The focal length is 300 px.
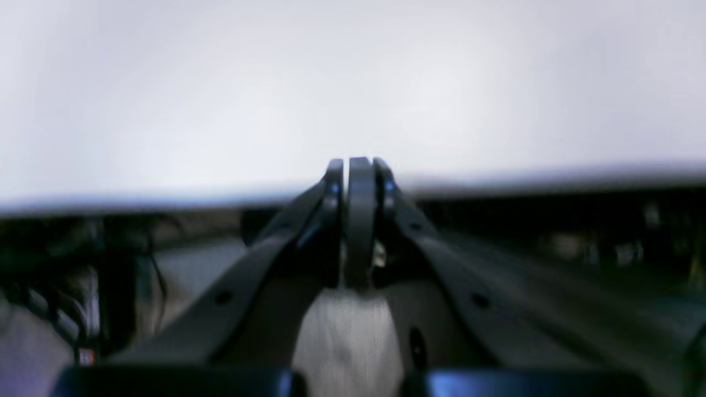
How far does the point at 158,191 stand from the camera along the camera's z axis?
0.143 m

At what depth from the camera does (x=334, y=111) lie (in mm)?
136

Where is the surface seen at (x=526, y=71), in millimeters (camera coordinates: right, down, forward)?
(72, -56, 128)

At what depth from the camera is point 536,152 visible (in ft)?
0.409

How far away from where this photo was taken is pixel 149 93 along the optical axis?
0.485ft

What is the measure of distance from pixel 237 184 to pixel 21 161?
122 mm

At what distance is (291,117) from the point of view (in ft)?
0.454

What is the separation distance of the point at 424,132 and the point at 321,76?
5.4 cm

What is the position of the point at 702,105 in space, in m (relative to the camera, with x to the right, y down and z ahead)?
(0.140, -0.039, 0.119)

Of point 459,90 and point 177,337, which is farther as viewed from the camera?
point 459,90

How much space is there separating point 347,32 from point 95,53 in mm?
133

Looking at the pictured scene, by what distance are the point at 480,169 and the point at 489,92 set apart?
1.34 inches

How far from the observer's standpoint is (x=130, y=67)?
0.150m

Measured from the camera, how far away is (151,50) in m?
0.150

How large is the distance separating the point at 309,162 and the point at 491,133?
8.0 cm

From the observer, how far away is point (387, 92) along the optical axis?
134 mm

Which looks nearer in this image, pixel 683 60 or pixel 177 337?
pixel 177 337

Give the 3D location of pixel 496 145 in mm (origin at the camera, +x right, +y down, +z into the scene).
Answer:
(58, -24, 127)

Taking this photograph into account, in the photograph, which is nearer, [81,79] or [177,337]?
[177,337]

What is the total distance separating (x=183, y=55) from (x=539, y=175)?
0.175 metres

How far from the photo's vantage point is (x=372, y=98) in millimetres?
135
